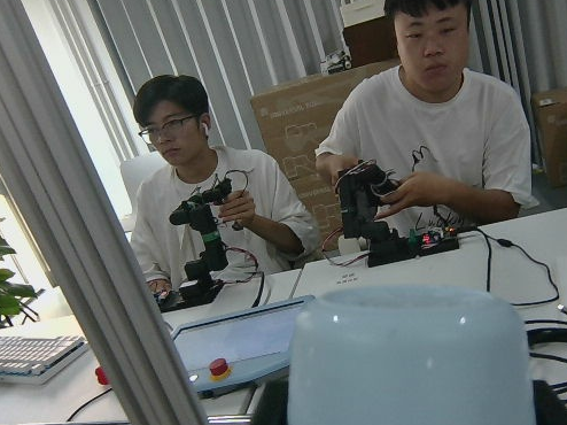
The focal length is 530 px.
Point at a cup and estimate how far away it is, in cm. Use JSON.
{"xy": [412, 395], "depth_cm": 10.8}
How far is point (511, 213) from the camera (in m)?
1.426
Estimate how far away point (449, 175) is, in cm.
141.3
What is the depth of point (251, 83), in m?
3.210
